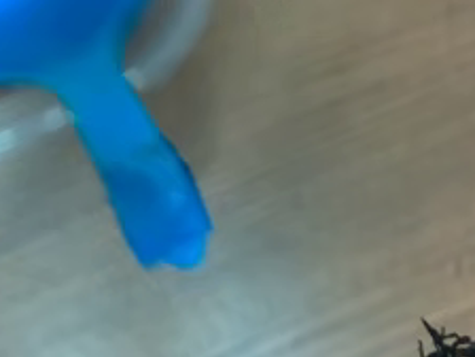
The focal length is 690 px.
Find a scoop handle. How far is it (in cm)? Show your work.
Location: (143, 168)
Edges: (93, 68), (187, 268)
Size in the image = √((187 − 93)² + (268 − 68)²) = 221 px
Actual size ≈ 7.1 cm
Distance from the camera = focal length × actual size ÷ size in the image = 690 × 7.1 ÷ 221 = 22.2 cm
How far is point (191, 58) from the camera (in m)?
0.273
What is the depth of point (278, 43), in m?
0.275
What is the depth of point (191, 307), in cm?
30.4
